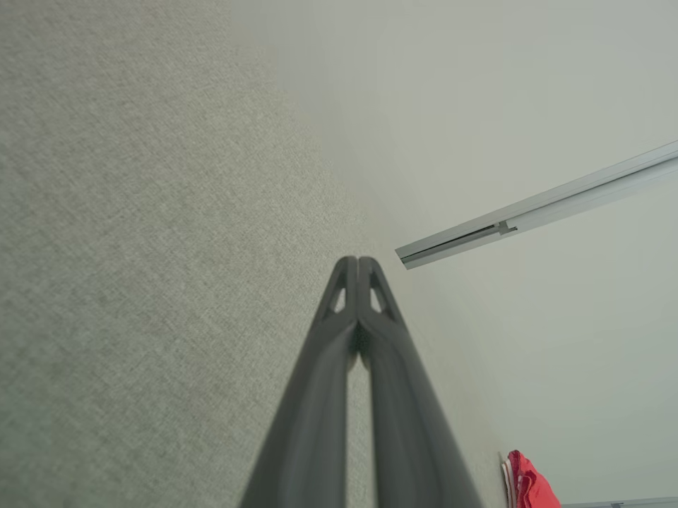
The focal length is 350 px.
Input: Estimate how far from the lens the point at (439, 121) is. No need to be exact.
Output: 63 cm.
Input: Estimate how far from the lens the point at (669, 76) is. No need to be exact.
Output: 48 cm.
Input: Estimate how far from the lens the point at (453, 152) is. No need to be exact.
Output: 65 cm.
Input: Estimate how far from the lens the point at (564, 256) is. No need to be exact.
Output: 68 cm.
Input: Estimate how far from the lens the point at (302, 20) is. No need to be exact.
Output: 61 cm.
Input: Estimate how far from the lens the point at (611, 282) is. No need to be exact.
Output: 67 cm.
